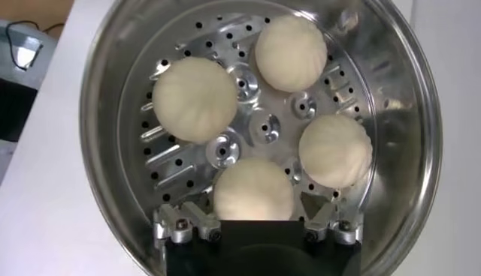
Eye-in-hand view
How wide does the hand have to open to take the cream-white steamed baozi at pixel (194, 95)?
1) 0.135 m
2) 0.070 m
2
